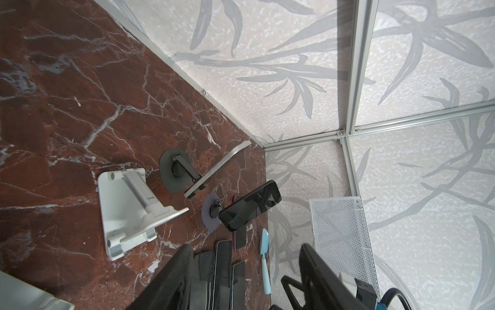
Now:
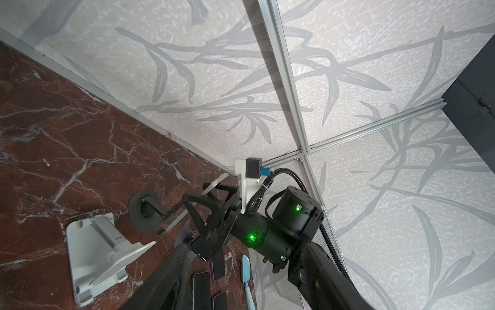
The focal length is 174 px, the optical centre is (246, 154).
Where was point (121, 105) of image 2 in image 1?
[156, 49]
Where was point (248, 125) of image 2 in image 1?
[291, 93]
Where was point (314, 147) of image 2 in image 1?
[359, 129]
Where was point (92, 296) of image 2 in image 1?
[122, 251]
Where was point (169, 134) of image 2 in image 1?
[203, 92]
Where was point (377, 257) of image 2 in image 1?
[412, 262]
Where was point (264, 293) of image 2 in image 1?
[278, 267]
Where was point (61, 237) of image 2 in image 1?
[93, 187]
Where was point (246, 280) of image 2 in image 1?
[263, 253]
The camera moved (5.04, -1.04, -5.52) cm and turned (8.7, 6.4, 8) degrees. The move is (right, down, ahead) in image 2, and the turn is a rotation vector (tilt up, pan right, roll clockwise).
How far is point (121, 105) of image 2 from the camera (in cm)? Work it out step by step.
Same point in image 1: (156, 49)
Lens distortion: small, but non-square pixels can throw off triangulation
Depth by eye ~ 43.1 cm
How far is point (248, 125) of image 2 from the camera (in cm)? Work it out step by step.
Same point in image 1: (291, 93)
Lens distortion: small
Without the rotation = (291, 93) rotated by (-8.7, -6.4, -8) degrees = (263, 118)
Parallax in x = 263 - 248 = 15 px
Pixels from centre = 263 - 246 = 17 px
Depth = (focal length * move right - pixels from centre * move ahead) / parallax = (174 * 5.04 - 17 * (-5.52)) / 15 = (876.96 - (-93.84)) / 15 = 970.8 / 15 = 64.7 cm
